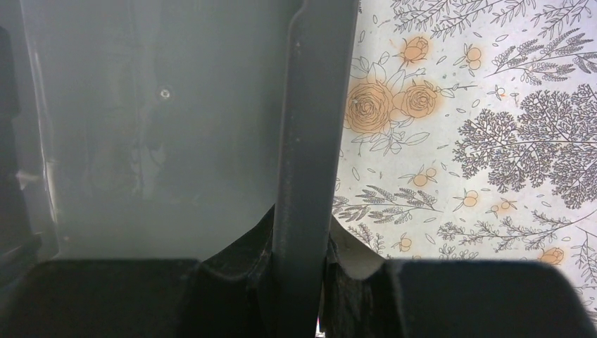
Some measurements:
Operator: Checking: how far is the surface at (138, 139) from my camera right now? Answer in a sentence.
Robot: The camera is separated from the surface at (138, 139) by 10.5 inches.
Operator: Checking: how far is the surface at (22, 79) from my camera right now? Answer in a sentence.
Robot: The camera is separated from the surface at (22, 79) by 10.1 inches.
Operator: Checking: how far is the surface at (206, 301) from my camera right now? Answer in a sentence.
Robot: The camera is separated from the surface at (206, 301) by 1.9 inches.
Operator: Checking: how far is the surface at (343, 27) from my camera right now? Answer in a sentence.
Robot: The camera is separated from the surface at (343, 27) by 2.7 inches.
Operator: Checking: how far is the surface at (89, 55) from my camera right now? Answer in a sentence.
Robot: The camera is separated from the surface at (89, 55) by 9.8 inches.
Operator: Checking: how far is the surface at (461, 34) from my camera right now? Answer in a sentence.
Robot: The camera is separated from the surface at (461, 34) by 9.1 inches.
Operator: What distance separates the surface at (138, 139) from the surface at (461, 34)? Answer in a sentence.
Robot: The 3D distance between the surface at (138, 139) and the surface at (461, 34) comes to 11.0 inches.
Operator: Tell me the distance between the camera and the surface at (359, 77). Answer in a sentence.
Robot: The estimated depth of the surface at (359, 77) from the camera is 9.7 inches.
